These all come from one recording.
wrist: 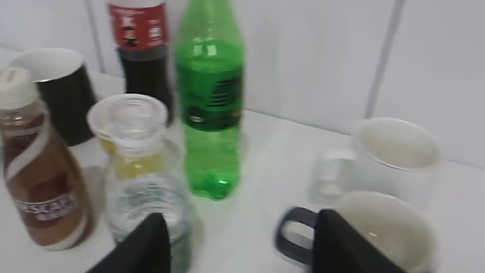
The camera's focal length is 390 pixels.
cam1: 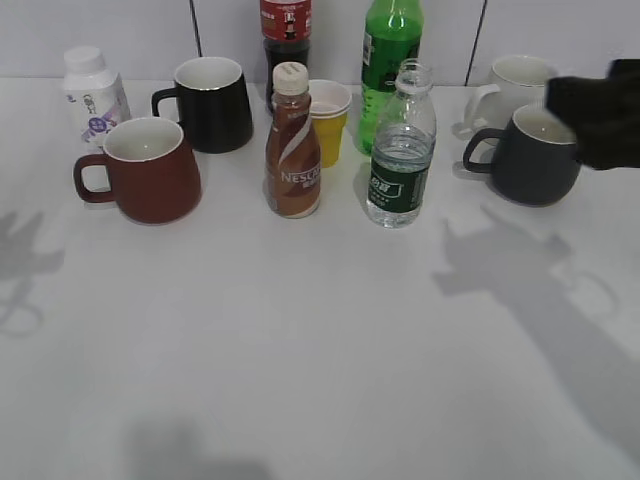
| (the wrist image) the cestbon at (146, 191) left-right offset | 5.7 centimetres to the left. |
